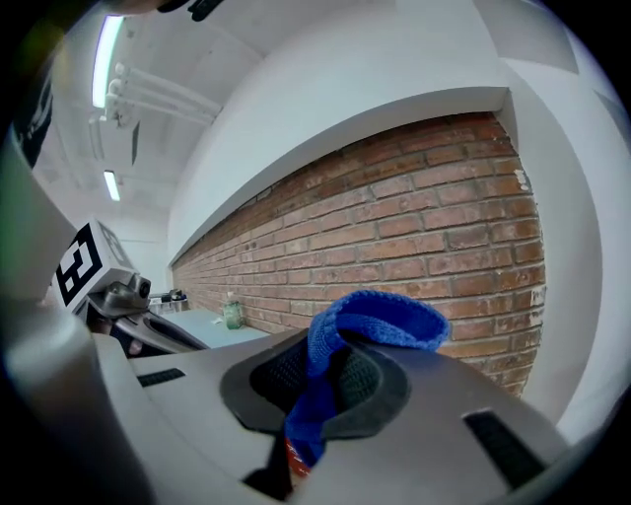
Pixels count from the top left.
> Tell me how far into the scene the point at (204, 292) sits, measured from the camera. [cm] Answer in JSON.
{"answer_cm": 121.6}
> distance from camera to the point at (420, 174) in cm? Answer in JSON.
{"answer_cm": 34.1}
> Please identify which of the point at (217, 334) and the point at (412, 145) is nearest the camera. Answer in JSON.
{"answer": "point at (412, 145)"}
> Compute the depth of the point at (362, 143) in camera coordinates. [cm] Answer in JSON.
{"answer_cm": 43.0}
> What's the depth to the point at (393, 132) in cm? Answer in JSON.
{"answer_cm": 37.0}
